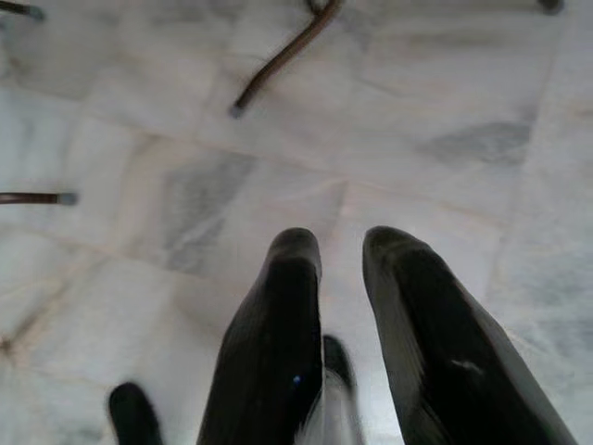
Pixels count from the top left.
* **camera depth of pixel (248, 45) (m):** 0.82
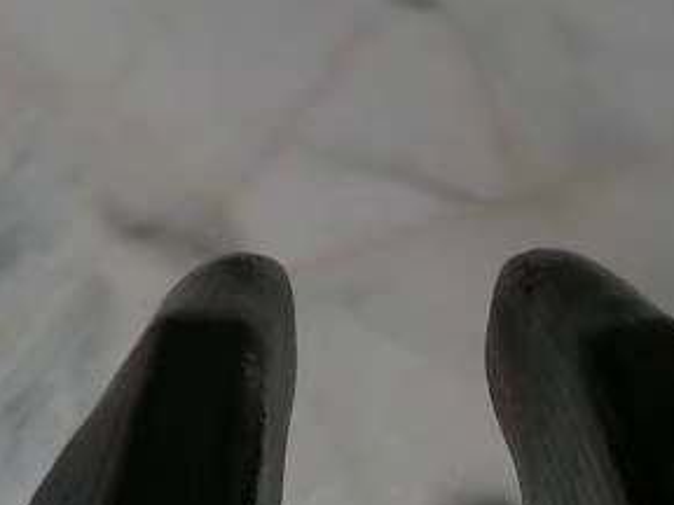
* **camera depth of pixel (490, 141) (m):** 0.68
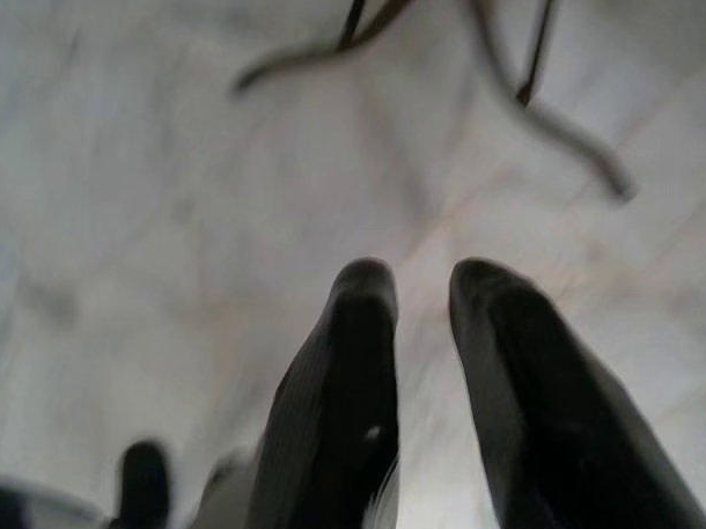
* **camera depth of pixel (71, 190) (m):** 0.80
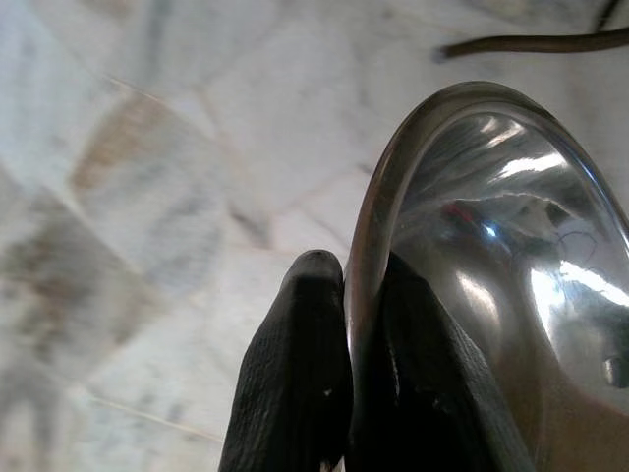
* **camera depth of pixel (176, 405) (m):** 0.83
